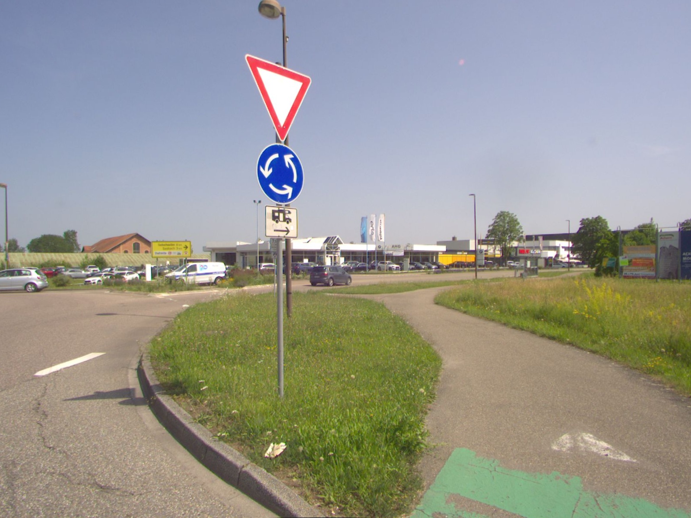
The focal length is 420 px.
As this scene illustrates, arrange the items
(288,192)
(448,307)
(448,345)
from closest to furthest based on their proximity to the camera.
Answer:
(288,192), (448,345), (448,307)

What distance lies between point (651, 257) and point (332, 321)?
117ft

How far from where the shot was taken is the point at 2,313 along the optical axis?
1212 centimetres

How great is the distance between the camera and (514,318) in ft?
37.3

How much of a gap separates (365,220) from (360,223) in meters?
1.29

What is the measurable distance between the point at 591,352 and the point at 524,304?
4782 mm

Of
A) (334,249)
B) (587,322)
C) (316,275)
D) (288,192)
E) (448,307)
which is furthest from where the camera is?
(334,249)

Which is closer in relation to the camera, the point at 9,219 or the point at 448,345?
the point at 448,345

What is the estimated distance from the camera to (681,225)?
113 ft

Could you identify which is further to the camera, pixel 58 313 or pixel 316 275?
pixel 316 275

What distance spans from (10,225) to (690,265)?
5338cm

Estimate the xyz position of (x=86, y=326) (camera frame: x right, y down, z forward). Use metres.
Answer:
(-6.37, 1.59, 10.05)

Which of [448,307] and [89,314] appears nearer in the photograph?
[89,314]

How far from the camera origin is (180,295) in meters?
22.7

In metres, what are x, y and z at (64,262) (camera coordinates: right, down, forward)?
(-51.76, 0.64, 75.35)

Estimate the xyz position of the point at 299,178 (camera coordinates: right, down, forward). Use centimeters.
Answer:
(-49, -82, 445)

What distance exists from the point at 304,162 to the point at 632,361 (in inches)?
232

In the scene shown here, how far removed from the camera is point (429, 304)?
59.2 ft

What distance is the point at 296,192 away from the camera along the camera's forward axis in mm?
4430

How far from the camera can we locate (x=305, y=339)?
315 inches

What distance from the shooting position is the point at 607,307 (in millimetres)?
9975

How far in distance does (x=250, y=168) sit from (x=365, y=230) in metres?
57.7

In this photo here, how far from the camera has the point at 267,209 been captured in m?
4.24
